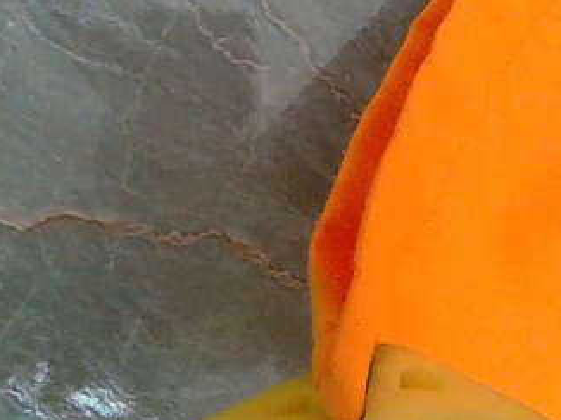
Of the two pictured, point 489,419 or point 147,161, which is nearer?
point 489,419

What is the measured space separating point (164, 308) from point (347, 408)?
2.35 inches

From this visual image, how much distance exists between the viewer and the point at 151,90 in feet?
0.399

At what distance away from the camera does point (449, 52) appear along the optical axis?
0.123 m

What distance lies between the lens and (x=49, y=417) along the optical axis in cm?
13.1

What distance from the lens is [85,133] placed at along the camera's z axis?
0.399ft

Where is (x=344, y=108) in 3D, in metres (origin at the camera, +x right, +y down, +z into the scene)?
(0.012, -0.019, 0.127)

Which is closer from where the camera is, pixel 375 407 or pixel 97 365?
pixel 375 407

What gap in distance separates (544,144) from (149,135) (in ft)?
0.249

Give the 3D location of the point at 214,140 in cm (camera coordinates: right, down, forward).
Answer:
(-1.2, -1.3, 12.5)

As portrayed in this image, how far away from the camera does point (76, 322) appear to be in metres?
0.128

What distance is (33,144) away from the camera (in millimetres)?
121

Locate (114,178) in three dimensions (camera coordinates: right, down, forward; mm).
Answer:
(-29, -6, 124)

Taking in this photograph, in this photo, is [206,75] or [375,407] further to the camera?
[206,75]

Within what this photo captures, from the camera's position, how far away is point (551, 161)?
0.130 metres

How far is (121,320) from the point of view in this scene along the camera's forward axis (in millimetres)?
129

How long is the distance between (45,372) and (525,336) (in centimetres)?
9.1

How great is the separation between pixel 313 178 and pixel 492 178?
0.035m

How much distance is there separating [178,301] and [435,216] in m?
0.051

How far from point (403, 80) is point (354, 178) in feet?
0.068

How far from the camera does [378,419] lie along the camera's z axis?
2.95 inches
